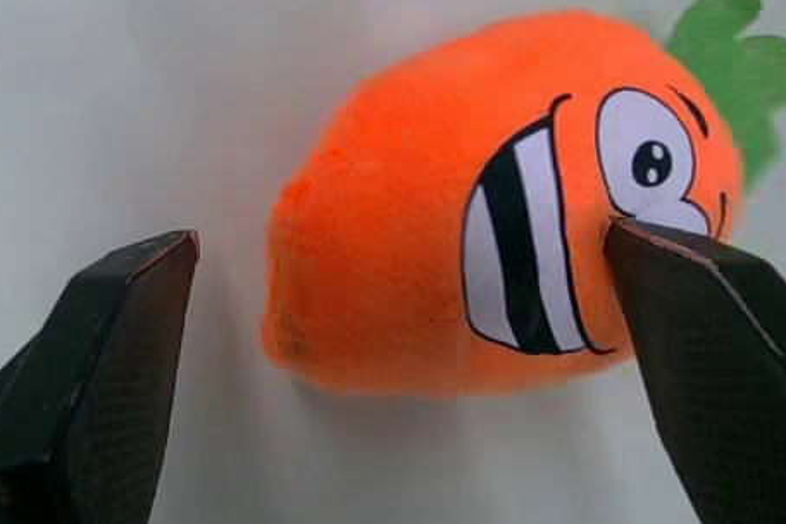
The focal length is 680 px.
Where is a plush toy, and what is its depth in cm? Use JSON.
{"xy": [440, 226], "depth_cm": 10.2}
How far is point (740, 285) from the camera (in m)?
0.072
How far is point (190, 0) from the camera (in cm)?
13.0
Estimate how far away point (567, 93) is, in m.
0.110
